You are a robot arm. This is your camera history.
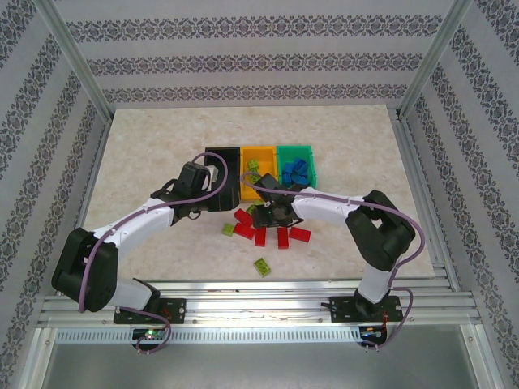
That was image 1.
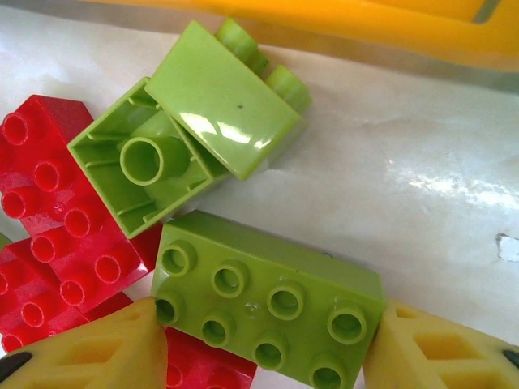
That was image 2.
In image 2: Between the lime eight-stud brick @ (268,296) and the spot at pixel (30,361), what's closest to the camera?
The spot at pixel (30,361), by the look of it.
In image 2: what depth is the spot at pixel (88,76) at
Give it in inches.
Depth: 4.3 inches.
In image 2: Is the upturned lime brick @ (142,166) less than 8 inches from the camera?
yes
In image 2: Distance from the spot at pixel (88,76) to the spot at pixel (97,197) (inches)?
Somewhere around 1.8 inches.
